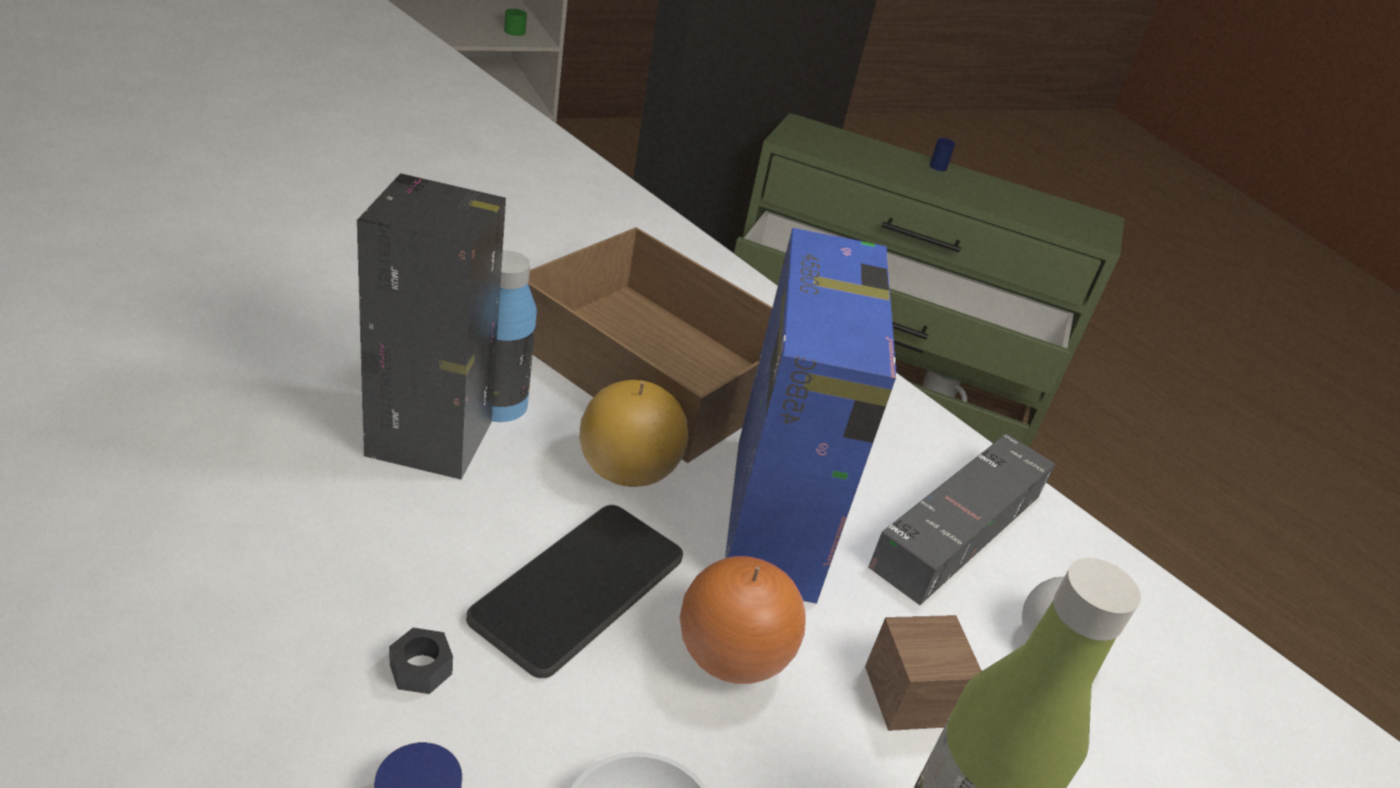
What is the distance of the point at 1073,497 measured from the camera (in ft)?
7.270

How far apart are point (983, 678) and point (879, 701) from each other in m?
0.178

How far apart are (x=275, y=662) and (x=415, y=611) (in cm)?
8.4

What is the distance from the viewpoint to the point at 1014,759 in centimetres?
46.8

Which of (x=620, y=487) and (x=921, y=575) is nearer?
(x=921, y=575)

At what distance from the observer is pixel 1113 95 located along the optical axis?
4.157m

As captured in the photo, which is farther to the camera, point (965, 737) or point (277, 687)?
point (277, 687)

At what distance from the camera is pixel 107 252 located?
89.4cm

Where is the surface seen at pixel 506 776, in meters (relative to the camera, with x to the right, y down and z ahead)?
(-0.105, 0.208, 0.578)

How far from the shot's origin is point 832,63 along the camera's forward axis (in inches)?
86.97

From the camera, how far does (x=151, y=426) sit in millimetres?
741

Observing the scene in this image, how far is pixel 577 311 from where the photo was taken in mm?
937

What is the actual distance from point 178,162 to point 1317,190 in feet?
11.642

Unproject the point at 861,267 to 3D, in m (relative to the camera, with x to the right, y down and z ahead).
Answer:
(0.105, -0.082, 0.692)

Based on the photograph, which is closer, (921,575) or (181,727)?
(181,727)

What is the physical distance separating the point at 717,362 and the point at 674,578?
0.252m

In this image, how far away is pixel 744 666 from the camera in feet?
2.017

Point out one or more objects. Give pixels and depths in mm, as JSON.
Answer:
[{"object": "phone", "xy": [573, 590], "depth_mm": 678}, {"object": "bin", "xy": [655, 324], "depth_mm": 941}]
